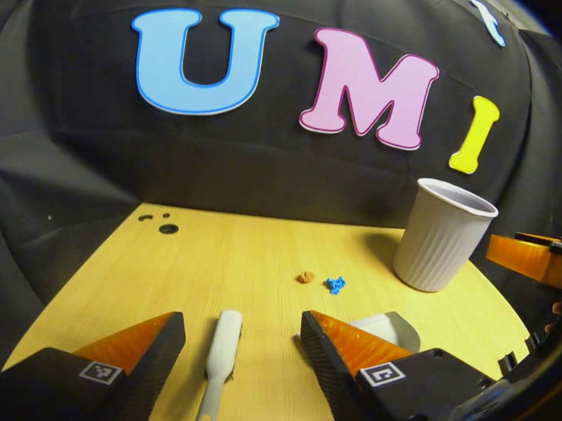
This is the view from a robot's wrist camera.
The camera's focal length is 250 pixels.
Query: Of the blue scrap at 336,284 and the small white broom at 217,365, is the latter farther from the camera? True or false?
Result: False
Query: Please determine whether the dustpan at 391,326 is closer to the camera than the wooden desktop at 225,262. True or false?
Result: True
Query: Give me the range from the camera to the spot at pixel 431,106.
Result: Depth: 0.529 m.
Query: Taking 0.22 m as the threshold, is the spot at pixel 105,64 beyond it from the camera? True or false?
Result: True
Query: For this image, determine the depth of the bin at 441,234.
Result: About 0.436 m.
